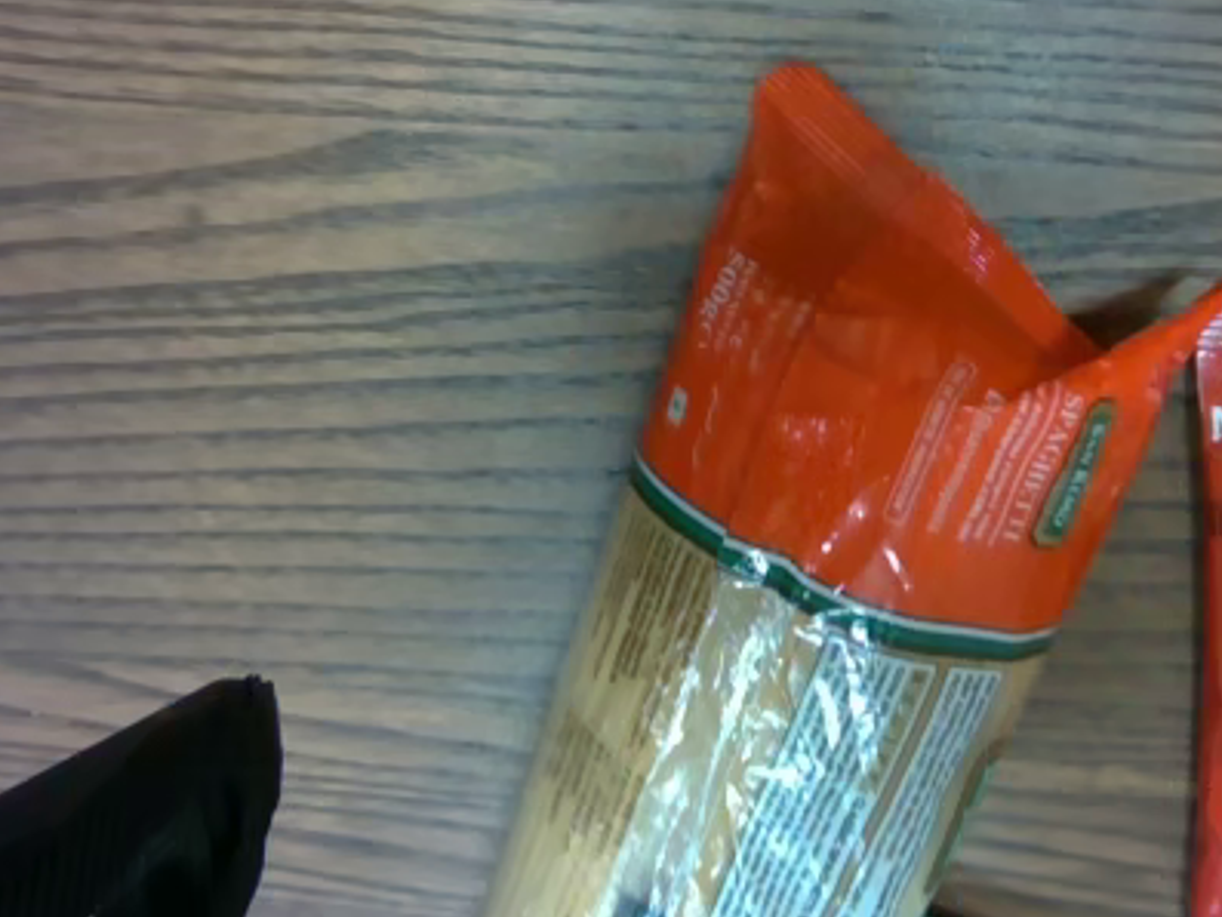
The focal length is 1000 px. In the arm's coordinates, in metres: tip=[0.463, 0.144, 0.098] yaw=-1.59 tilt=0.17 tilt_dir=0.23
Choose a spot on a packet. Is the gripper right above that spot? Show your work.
Packet: pixel (894, 441)
Going straight down, the gripper lands at: (776, 498)
Error right in the image ≈ 0.017 m
Error up in the image ≈ 0.010 m
Image right, in the arm's axes = (cos(yaw), sin(yaw)) = (cos(-1.59), sin(-1.59)) = (-0.019, -1.000)
Image up, in the arm's axes = (-sin(yaw), cos(yaw)) = (1.000, -0.019)
Move = error right * image right + error up * image up = 0.017 * (-0.019, -1.000) + 0.010 * (1.000, -0.019) = (0.010, -0.017) m
New position = tip + move = (0.463, 0.144) + (0.010, -0.017) = (0.473, 0.127) m
Length of the move = sqrt(0.010^2 + (-0.017)^2) = 0.01972 m
Lined up (within 0.02 m)? 0.01972 < 0.02, so yes
